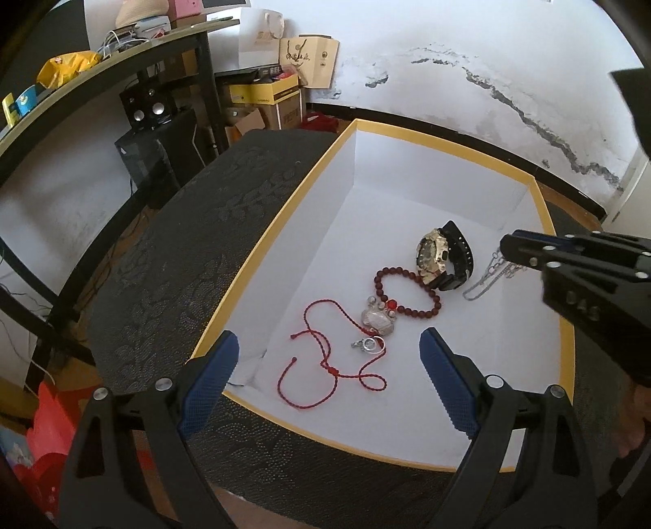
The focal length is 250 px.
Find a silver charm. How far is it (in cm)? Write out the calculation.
Pixel: (378, 318)
Endpoints: (365, 309), (394, 326)
Span in the image = sqrt((394 - 365)^2 + (326 - 309)^2) = 34 px
Real span ≈ 3.2 cm
Distance from the camera = focal length * real span / span in the image = 250 * 3.2 / 34 = 23.5 cm
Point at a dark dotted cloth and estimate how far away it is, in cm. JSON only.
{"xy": [154, 307], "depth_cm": 24.2}
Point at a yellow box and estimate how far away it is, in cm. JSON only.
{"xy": [258, 92], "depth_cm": 94.9}
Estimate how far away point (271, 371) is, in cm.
20.5
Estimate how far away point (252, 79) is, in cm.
80.7
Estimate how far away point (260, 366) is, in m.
0.206
